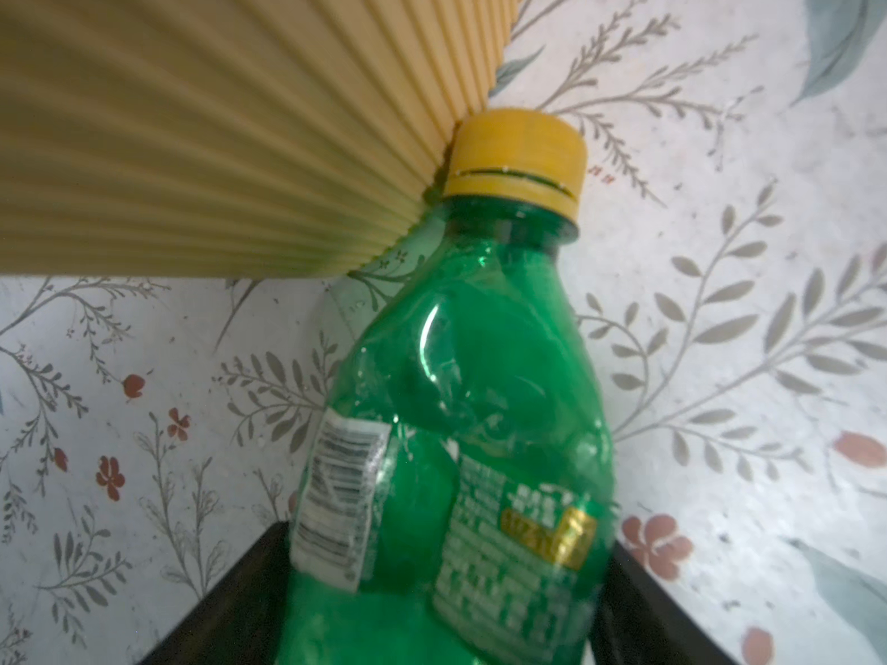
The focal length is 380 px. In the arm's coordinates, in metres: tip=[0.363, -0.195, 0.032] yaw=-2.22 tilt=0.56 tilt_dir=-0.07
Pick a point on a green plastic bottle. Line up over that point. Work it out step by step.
Green plastic bottle: pixel (453, 527)
Spot straight below the gripper: (430, 546)
Offset right in the picture ≈ 0.012 m
Offset up in the picture ≈ 0.017 m
Picture right, in the arm's axes = (cos(yaw), sin(yaw)) = (cos(-2.22), sin(-2.22)) = (-0.605, -0.797)
Picture up, in the arm's axes = (-sin(yaw), cos(yaw)) = (0.797, -0.605)
Move = offset right × picture right + offset up × picture up = 0.012 × (-0.605, -0.797) + 0.017 × (0.797, -0.605) = (0.006, -0.020) m
Goal = tip + move = (0.363, -0.195) + (0.006, -0.020) = (0.369, -0.215) m
Length of the move = √(0.006² + (-0.020)²) = 0.021 m
Lined up before the move (within 0.02 m)? 0.021 ≥ 0.02, so no
